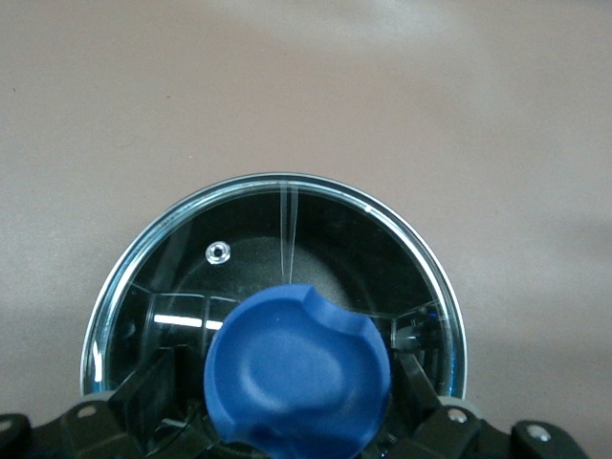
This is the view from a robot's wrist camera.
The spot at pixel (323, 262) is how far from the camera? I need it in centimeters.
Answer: Roughly 24.7 centimeters
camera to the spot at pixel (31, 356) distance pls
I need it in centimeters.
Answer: Roughly 22.7 centimeters
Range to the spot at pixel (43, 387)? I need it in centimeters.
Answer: Roughly 22.4 centimeters
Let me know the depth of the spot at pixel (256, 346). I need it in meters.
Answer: Roughly 0.124 meters
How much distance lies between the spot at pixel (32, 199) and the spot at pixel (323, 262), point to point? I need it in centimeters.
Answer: Roughly 19.9 centimeters
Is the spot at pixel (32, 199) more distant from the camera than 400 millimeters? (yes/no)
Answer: No
